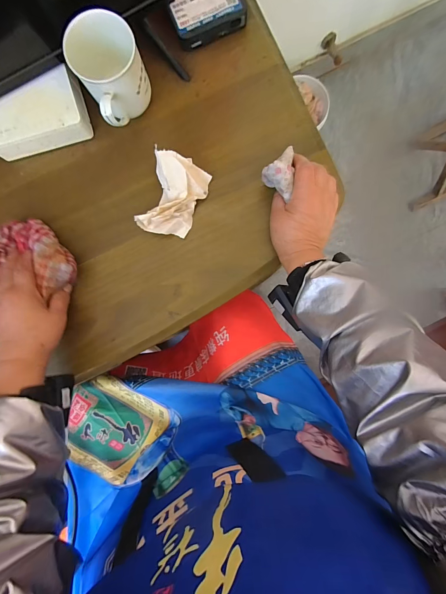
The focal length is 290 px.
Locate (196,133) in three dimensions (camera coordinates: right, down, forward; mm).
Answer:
(-36, -232, 429)

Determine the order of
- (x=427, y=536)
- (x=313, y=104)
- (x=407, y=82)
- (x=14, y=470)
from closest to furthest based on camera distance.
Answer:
(x=427, y=536)
(x=14, y=470)
(x=313, y=104)
(x=407, y=82)

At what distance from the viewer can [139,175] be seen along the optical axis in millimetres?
428

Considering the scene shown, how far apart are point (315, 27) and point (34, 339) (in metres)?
1.030

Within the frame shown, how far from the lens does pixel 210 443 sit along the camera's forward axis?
1.296 feet

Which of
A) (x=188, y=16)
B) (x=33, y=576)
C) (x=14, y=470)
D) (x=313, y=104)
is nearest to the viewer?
(x=33, y=576)

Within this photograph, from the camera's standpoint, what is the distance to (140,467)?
433 mm

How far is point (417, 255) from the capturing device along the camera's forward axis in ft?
3.113

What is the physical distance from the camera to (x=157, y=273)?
1.394ft

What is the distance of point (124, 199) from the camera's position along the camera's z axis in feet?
1.415

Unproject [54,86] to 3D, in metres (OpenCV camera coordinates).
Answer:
(-0.212, -0.267, 0.397)

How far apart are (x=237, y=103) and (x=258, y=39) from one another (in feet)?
0.313

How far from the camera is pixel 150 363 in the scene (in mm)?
593

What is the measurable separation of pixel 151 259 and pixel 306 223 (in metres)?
0.221

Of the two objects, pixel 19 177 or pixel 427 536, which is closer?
pixel 427 536

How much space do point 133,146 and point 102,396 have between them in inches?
15.72

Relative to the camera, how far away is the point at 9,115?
405 mm

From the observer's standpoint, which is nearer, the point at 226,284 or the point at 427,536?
the point at 427,536

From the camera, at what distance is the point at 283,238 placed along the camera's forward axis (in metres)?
0.380

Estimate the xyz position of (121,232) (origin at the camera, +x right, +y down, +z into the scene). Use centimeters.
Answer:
(-14.3, -9.0, 43.0)

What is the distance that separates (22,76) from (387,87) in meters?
1.086

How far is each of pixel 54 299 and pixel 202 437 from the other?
0.915 ft

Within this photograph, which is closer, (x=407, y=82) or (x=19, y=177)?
(x=19, y=177)
